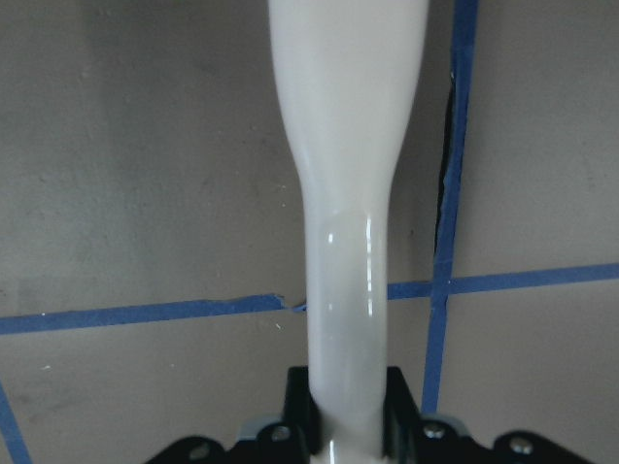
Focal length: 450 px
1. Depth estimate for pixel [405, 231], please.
Approximately 219 millimeters
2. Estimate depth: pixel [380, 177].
Approximately 113 millimeters
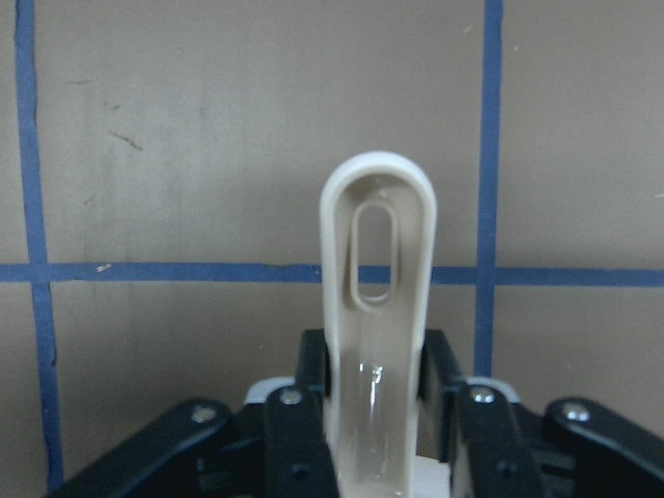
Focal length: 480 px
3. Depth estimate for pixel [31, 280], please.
Approximately 253 millimeters
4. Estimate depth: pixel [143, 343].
Approximately 253 millimeters
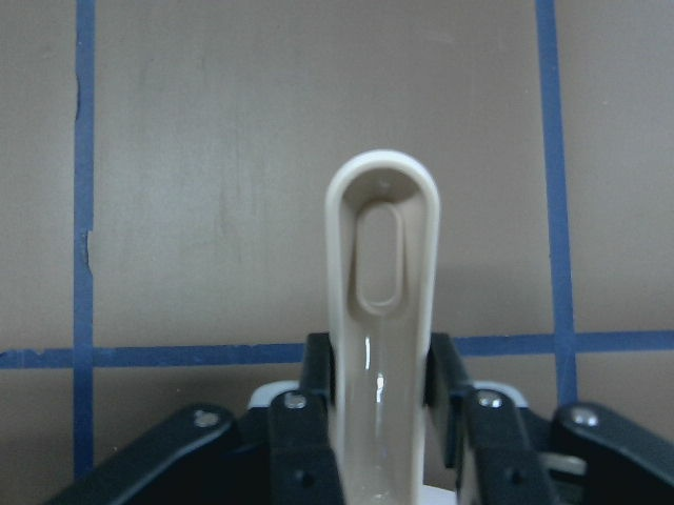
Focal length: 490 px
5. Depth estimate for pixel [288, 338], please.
Approximately 238 millimeters
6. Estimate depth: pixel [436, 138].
Approximately 248 millimeters
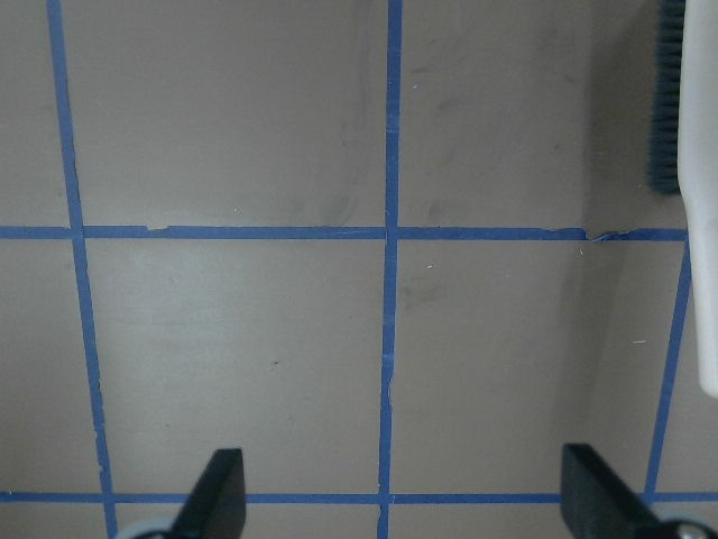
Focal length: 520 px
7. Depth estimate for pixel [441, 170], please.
Approximately 398 millimeters
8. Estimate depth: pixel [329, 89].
Approximately 383 millimeters
